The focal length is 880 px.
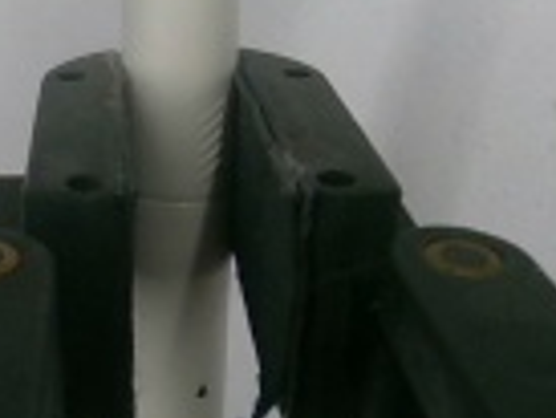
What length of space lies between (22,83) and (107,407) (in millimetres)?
100

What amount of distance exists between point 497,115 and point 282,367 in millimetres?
81

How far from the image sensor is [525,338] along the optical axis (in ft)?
0.24

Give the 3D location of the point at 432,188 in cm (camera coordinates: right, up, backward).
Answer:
(2.5, 0.4, -15.6)

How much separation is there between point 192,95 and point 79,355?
0.03 metres

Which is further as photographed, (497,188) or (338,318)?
(497,188)

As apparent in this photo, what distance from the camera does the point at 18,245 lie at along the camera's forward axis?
0.255ft

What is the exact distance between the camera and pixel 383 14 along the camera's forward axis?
157 mm

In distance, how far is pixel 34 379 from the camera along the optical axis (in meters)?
0.06

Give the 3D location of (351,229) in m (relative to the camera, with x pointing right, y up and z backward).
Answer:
(0.006, -0.002, -0.083)

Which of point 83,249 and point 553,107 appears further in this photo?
point 553,107

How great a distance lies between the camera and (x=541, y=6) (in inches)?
6.04

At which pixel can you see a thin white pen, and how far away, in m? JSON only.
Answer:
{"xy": [176, 6], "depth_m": 0.092}

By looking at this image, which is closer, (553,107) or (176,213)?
(176,213)

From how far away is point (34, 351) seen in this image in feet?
0.21

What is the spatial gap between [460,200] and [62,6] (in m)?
0.08

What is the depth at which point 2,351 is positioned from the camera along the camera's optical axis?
6.5 cm

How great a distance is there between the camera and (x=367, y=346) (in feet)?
0.29
